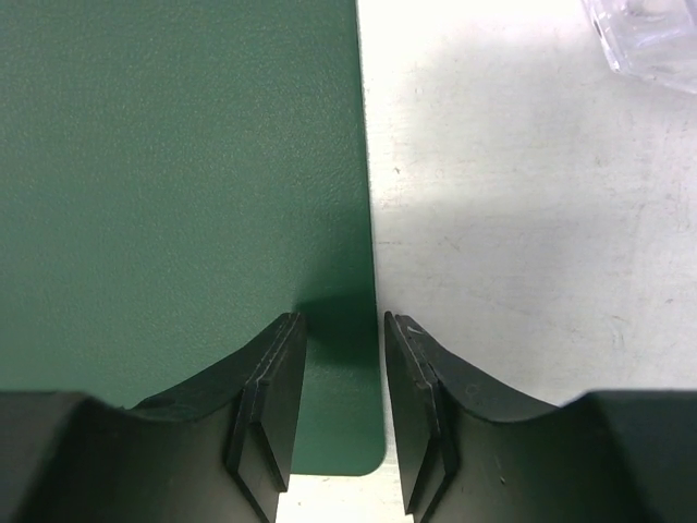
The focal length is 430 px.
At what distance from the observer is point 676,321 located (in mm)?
134

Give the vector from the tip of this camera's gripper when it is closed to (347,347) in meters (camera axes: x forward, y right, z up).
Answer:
(0.005, 0.004, -0.012)

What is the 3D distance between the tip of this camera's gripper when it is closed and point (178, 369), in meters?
0.07

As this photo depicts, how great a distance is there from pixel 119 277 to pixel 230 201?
55 mm

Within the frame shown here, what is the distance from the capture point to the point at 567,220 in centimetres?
13.0

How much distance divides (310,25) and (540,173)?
0.267 ft

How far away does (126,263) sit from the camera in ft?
0.52

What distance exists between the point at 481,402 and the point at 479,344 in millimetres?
80

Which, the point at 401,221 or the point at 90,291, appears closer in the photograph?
the point at 401,221

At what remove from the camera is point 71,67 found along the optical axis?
14.1 cm

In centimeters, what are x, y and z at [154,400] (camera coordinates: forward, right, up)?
(7.2, -3.2, -2.4)

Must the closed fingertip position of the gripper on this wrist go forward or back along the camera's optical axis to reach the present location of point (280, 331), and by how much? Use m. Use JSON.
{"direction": "back", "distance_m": 0.032}

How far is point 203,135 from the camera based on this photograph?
140 mm

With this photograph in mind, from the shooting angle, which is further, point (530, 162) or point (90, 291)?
point (90, 291)

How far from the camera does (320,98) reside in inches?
5.18

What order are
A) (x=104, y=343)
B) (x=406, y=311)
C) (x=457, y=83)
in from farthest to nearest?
(x=104, y=343)
(x=406, y=311)
(x=457, y=83)

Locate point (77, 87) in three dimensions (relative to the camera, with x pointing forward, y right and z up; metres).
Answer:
(0.142, -0.090, 0.058)

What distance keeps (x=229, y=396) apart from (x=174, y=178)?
0.10m

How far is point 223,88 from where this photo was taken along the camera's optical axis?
13.5 cm

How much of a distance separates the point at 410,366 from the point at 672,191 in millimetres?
96

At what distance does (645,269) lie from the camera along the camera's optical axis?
5.16 inches

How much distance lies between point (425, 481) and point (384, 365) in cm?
7.2

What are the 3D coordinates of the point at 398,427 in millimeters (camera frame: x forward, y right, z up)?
(120, 15, -47)

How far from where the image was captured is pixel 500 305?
0.14 m

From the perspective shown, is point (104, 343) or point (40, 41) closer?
point (40, 41)

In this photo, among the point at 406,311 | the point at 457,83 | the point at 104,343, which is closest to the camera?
the point at 457,83

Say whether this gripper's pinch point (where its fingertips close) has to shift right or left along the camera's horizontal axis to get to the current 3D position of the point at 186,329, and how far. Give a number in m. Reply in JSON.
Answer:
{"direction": "left", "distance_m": 0.058}
